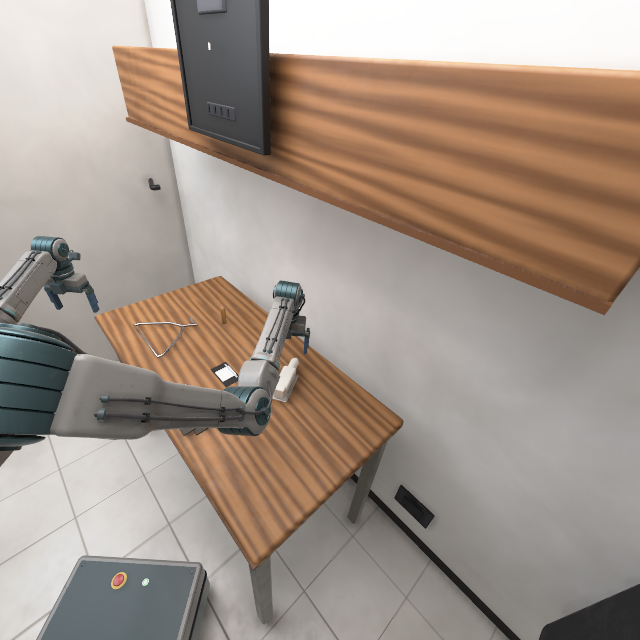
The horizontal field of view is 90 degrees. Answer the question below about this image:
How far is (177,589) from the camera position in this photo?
1097 millimetres

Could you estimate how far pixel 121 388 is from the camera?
382 mm

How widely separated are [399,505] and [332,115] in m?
1.554

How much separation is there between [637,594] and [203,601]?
4.347 feet

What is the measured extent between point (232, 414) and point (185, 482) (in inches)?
52.55

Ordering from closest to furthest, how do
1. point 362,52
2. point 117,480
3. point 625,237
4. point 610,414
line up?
point 625,237
point 610,414
point 362,52
point 117,480

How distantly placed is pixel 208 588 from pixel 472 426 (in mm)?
1197

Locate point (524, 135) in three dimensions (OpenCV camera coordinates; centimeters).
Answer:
(25.8, -23.3, 40.5)

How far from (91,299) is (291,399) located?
728mm

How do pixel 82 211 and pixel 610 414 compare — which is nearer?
pixel 610 414

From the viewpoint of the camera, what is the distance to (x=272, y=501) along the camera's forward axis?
83.7 cm

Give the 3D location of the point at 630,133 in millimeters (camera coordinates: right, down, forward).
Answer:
(329, -198, 340)

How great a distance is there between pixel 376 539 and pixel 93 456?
1.504m

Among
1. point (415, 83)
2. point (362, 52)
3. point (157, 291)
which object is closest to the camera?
point (415, 83)

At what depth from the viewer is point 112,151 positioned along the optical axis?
64.94 inches

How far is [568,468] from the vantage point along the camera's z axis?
32.80 inches

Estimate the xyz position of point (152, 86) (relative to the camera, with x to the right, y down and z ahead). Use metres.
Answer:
(-0.562, -0.783, 1.077)

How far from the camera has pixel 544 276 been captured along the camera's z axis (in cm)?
44.7

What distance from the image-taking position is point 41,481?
1579 millimetres

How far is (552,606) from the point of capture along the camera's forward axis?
1.042m

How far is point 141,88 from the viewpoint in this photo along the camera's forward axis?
3.748 feet

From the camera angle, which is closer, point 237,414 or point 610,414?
point 237,414
